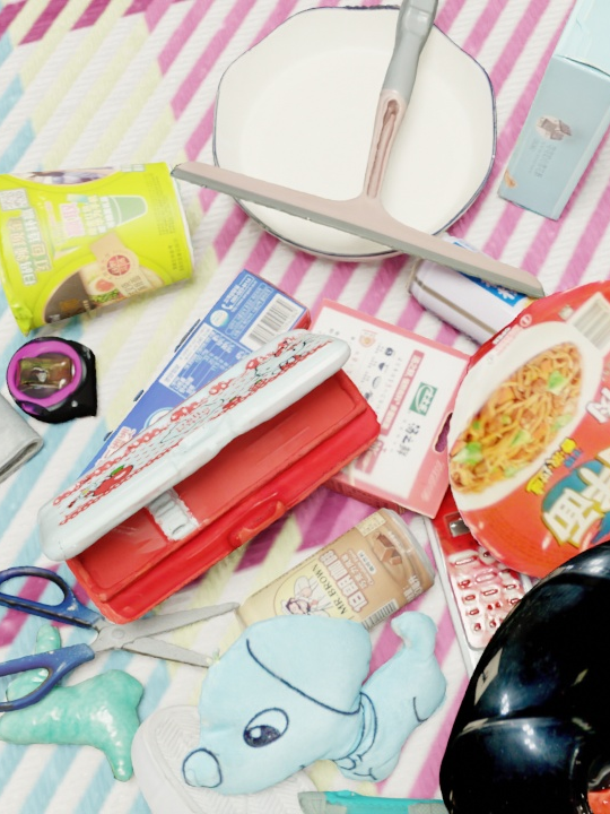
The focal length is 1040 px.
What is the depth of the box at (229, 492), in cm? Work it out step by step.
Endpoints: (50, 560), (348, 348)
True span ≈ 20.8 cm
Span in pixels = √((348 - 50)² + (560 - 348)²) = 366 px
Depth = focal length · true span / span in pixels = 1040 · 20.8 / 366 = 59.1 cm
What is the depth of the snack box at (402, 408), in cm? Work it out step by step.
Endpoints: (322, 300), (434, 515)
True span ≈ 15.9 cm
Span in pixels = √((434 - 322)² + (515 - 300)²) = 242 px
Depth = focal length · true span / span in pixels = 1040 · 15.9 / 242 = 68.3 cm
